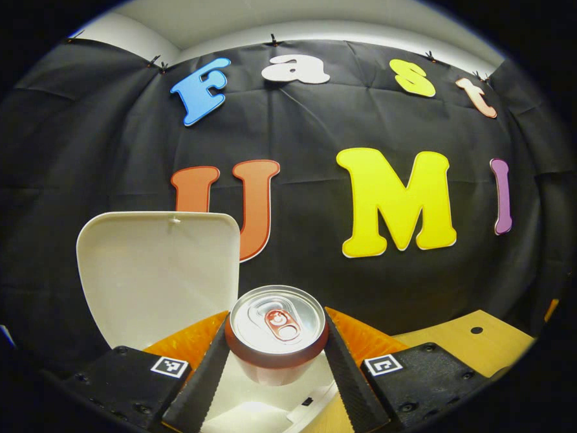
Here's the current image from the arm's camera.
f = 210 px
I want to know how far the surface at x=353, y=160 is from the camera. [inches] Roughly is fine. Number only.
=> 19
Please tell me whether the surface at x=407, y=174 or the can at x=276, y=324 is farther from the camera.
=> surface at x=407, y=174
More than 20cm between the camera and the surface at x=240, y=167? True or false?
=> True.
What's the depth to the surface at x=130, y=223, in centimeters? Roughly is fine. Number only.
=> 13
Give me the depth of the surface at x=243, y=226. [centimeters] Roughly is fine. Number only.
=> 49
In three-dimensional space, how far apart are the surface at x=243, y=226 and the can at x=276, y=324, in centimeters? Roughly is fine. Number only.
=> 40
